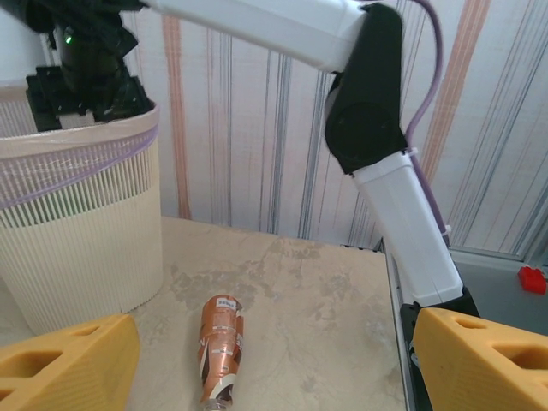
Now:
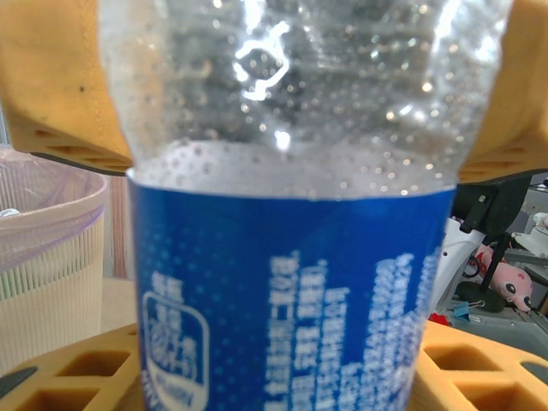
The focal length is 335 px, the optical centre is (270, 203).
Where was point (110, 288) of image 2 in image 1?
[174, 225]
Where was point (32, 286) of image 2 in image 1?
[92, 206]
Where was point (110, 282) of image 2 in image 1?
[174, 221]
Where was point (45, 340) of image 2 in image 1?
[109, 261]
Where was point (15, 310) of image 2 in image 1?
[79, 228]
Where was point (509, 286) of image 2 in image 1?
out of view
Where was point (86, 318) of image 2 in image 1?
[147, 245]
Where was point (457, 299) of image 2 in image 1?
out of view
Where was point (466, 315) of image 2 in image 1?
out of view
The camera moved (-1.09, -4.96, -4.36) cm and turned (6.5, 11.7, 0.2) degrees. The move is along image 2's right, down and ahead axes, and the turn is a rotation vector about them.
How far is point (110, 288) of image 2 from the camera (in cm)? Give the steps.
Same point in image 1: (174, 225)
Lens distortion: small
Corrected for the turn = (174, 225) rotated by (-6.5, -11.7, -0.2) degrees = (92, 268)
Parallax in y = 268 − 288 = -20 px
Pixels from centre = 268 − 203 = 65 px
Depth = (focal length × move down − pixels from centre × move ahead) ÷ parallax = (335 × (-4.96) − 65 × (-4.36)) ÷ (-20) = (-1661.6 − (-283.4)) ÷ (-20) = -1378.2 ÷ (-20) = 68.9 cm
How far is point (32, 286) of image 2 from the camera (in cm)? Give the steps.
Same point in image 1: (92, 206)
Lens distortion: small
Corrected for the turn = (92, 206) rotated by (-6.5, -11.7, -0.2) degrees = (-10, 249)
Parallax in x = -10 − 32 = -42 px
Pixels from centre = -10 − 270 = -280 px
Depth = (focal length × move right − pixels from centre × move ahead) ÷ parallax = (335 × (-1.09) − (-280) × (-4.36)) ÷ (-42) = (-365.15 − 1220.8) ÷ (-42) = -1585.95 ÷ (-42) = 37.8 cm
